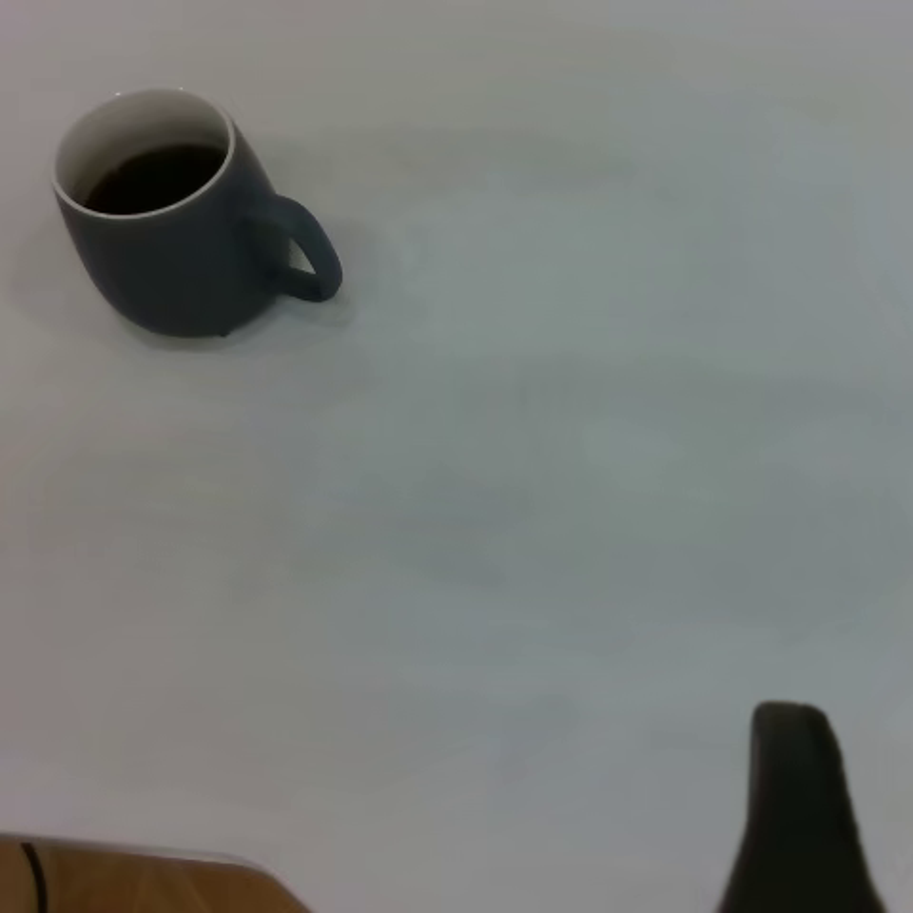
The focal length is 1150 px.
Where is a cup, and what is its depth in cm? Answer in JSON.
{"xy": [172, 246], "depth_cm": 51.7}
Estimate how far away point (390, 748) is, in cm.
47.2
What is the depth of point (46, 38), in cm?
67.7
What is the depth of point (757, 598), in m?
0.506
